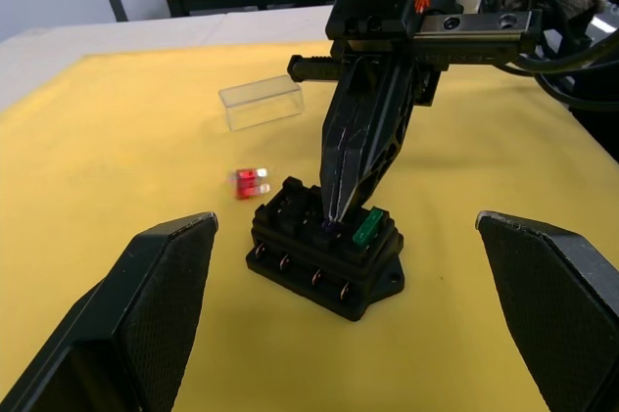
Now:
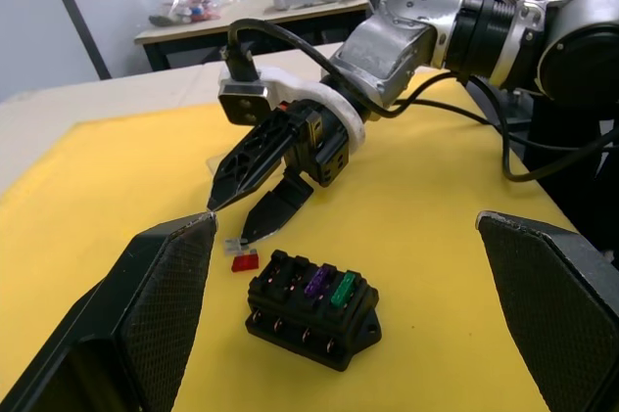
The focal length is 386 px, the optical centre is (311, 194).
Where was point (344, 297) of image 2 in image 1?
[368, 236]
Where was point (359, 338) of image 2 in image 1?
[379, 286]
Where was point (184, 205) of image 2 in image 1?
[193, 134]
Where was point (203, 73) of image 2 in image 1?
[225, 22]
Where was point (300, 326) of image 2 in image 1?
[310, 266]
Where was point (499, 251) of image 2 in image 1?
on the gripper
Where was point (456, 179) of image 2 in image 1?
[498, 137]
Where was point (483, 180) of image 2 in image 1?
[529, 141]
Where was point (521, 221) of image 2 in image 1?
on the gripper
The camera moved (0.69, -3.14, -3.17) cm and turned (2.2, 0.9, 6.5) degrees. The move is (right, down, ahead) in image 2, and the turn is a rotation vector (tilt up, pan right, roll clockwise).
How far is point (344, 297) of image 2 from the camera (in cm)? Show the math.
Same point in image 1: (368, 236)
Lens distortion: small
With the camera's turn undone = (368, 236) rotated by (-2.2, -0.9, -6.5) degrees = (367, 245)
Parallax in y = 245 − 297 = -52 px
Pixels from centre = 245 − 194 = 51 px
Depth = (focal length × move down − pixels from centre × move ahead) ÷ parallax = (386 × (-3.14) − 51 × (-3.17)) ÷ (-52) = (-1212.04 − (-161.67)) ÷ (-52) = -1050.37 ÷ (-52) = 20.2 cm
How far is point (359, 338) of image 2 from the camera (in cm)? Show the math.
Same point in image 1: (379, 286)
Lens distortion: small
With the camera's turn undone = (379, 286) rotated by (-2.2, -0.9, -6.5) degrees = (384, 293)
Parallax in y = 293 − 338 = -45 px
Pixels from centre = 293 − 194 = 99 px
Depth = (focal length × move down − pixels from centre × move ahead) ÷ parallax = (386 × (-3.14) − 99 × (-3.17)) ÷ (-45) = (-1212.04 − (-313.83)) ÷ (-45) = -898.21 ÷ (-45) = 20.0 cm
